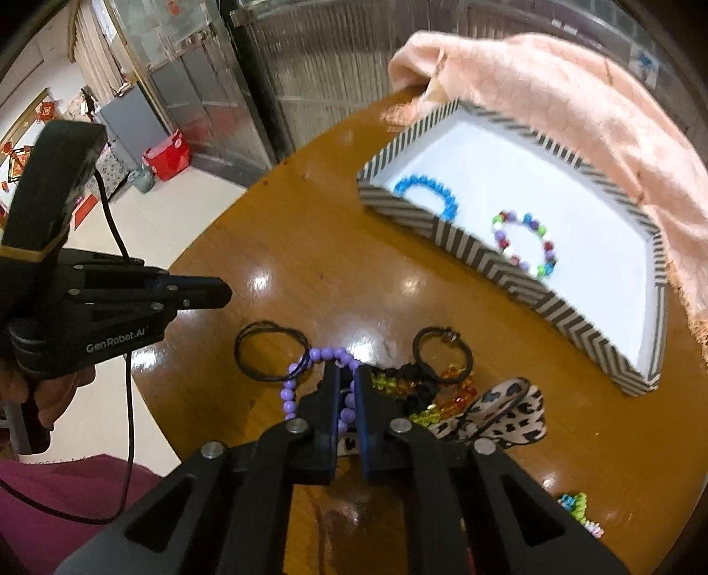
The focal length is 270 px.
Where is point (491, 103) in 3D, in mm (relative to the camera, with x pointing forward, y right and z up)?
(275, 221, 295)

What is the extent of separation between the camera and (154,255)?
1495 mm

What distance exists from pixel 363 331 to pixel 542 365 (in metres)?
0.144

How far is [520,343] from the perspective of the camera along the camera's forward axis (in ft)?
0.563

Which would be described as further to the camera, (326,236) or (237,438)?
(326,236)

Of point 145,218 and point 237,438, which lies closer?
point 237,438

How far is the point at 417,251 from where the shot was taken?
21.9cm

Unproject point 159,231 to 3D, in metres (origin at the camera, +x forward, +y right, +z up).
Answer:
(1.599, -1.329, 0.516)

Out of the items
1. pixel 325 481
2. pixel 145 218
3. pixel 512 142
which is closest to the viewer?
pixel 325 481

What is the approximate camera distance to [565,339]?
0.164 metres

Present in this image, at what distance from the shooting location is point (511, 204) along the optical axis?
220 millimetres

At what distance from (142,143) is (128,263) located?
9.366 ft

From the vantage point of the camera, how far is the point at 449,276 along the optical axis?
0.670 feet

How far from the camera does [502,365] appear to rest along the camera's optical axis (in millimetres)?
168

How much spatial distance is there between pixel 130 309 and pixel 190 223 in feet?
5.904

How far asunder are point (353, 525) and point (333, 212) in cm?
26.4

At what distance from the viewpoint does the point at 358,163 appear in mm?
281

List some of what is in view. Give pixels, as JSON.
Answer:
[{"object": "tangled black cords", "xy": [270, 354]}]
